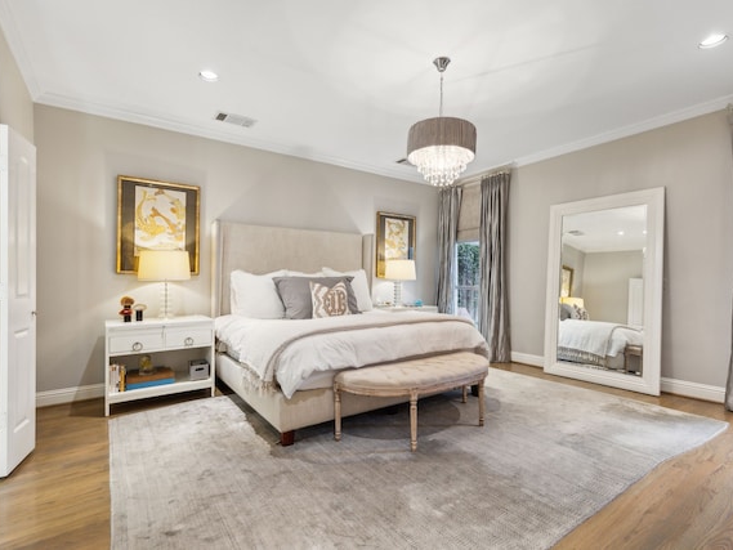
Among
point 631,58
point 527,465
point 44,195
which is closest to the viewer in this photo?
point 527,465

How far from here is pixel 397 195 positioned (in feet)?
18.6

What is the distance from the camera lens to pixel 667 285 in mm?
3693

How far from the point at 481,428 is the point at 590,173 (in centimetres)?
322

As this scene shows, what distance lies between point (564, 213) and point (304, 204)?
3.13 meters

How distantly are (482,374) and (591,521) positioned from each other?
1169mm

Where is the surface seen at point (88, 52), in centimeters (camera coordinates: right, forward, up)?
(-195, 274, 157)

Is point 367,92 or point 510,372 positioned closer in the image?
point 367,92

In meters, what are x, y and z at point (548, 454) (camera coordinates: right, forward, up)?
(1.15, 2.39, -1.13)

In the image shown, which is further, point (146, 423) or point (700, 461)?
point (146, 423)

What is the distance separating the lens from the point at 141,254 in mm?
3586

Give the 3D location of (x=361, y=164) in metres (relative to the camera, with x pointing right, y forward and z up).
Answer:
(-0.06, 5.19, 1.50)

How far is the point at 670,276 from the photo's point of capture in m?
3.68

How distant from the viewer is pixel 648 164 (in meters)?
3.83

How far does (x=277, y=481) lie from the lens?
209 centimetres

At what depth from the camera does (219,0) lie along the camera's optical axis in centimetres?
221

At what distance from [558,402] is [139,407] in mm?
3640

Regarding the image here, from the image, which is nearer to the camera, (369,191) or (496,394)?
(496,394)

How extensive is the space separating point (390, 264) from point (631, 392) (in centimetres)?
300

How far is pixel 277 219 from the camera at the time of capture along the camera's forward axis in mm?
4584

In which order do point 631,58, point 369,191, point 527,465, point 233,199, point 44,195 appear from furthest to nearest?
point 369,191 → point 233,199 → point 44,195 → point 631,58 → point 527,465

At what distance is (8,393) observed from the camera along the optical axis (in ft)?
7.10

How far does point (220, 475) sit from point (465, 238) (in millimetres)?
4543
